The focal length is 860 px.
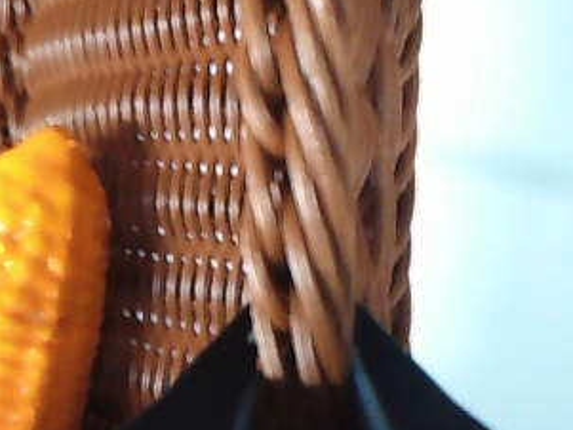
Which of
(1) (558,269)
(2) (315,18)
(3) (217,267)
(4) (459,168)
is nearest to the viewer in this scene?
(2) (315,18)

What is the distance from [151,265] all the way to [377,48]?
10.9cm

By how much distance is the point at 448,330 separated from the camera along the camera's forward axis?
37.0 cm

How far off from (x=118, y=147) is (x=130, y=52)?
24 mm

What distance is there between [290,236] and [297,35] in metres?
0.025

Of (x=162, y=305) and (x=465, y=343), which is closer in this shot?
(x=162, y=305)

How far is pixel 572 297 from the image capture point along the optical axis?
335 millimetres

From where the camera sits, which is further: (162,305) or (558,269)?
(558,269)

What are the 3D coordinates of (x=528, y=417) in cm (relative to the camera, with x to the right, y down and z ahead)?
(9.4, 7.8, 33.8)

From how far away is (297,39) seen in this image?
0.104 metres

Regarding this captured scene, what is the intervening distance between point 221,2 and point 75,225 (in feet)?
0.205

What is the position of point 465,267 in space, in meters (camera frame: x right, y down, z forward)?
(0.077, 0.023, 0.371)

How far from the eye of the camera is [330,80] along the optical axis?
0.105 meters

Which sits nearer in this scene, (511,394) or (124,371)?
(124,371)

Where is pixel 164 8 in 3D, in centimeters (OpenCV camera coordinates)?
(-3.0, -5.0, 20.6)

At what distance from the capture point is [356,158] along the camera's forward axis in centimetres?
11.0

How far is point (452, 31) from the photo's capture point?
0.404 metres

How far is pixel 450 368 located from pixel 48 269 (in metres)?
0.216

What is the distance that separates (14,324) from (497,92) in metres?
0.255

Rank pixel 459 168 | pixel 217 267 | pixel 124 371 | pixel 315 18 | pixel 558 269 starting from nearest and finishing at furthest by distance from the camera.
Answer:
1. pixel 315 18
2. pixel 217 267
3. pixel 124 371
4. pixel 558 269
5. pixel 459 168

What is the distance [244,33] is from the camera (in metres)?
0.108

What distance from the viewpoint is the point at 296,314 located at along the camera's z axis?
0.108m

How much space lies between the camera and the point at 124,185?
0.217 m
